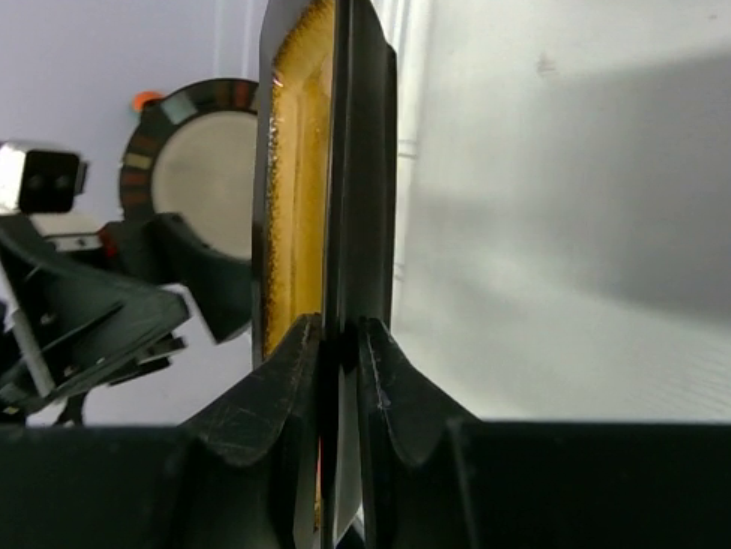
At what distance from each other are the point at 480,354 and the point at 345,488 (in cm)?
31.2

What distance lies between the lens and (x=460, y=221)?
0.452 metres

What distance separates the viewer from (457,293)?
458 millimetres

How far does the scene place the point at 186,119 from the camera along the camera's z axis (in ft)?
1.815

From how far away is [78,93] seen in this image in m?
0.698

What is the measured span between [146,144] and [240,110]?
3.81 inches

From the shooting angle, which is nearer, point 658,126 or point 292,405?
point 292,405

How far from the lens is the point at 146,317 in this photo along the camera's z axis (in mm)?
280

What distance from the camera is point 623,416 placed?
32.4 centimetres

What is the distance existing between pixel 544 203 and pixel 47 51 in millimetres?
618

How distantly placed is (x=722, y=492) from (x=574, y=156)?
342mm

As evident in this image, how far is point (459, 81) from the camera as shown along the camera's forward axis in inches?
17.67

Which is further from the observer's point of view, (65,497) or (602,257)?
(602,257)

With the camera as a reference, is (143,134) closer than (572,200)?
No

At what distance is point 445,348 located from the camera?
18.72 inches

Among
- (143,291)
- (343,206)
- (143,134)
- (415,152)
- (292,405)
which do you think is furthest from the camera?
(143,134)

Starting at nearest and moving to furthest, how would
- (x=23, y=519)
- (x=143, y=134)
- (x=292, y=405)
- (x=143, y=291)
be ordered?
(x=23, y=519)
(x=292, y=405)
(x=143, y=291)
(x=143, y=134)

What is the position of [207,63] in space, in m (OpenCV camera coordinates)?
(-0.209, -0.279, 0.758)

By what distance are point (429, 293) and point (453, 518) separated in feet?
1.493

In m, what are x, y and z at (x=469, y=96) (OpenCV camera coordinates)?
(0.078, -0.133, 0.438)

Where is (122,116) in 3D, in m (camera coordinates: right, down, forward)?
(-0.309, -0.201, 0.725)

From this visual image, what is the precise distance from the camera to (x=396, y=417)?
0.270ft

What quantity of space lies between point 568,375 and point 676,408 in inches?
2.76
